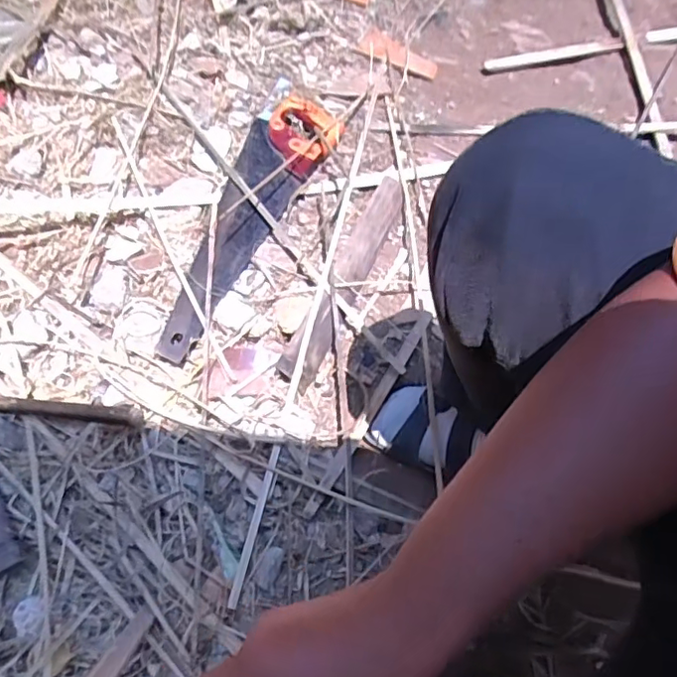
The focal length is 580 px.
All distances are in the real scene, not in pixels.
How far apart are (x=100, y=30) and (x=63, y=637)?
97.8cm

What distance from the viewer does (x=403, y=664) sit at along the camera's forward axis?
0.896 ft

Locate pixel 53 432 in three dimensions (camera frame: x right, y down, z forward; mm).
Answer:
(-348, 114, 703)

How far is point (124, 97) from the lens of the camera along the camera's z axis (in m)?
0.939

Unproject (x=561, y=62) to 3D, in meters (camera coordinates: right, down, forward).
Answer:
(0.412, -0.511, 1.065)

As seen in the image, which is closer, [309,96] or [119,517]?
[119,517]

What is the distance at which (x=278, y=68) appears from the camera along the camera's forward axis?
104.3 cm

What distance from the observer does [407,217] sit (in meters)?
0.886

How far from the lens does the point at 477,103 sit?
1.011 metres

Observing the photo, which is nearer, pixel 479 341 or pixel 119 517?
pixel 479 341

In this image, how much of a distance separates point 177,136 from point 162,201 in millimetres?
137

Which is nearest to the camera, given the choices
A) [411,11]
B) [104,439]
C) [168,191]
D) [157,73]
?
[104,439]

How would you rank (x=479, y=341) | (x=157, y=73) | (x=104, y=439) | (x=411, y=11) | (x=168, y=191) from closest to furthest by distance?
(x=479, y=341), (x=104, y=439), (x=168, y=191), (x=157, y=73), (x=411, y=11)

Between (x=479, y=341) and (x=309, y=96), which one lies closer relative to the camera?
(x=479, y=341)

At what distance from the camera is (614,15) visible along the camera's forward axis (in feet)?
3.794

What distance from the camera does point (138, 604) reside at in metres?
0.617

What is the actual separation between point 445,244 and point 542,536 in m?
0.194

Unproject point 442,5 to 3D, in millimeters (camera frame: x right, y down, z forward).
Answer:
(209, -671, 1161)

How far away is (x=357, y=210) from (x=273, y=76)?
1.110ft

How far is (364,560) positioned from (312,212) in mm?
505

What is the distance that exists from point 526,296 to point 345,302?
421mm

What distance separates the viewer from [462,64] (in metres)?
1.067

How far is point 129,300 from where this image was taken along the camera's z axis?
0.783 metres
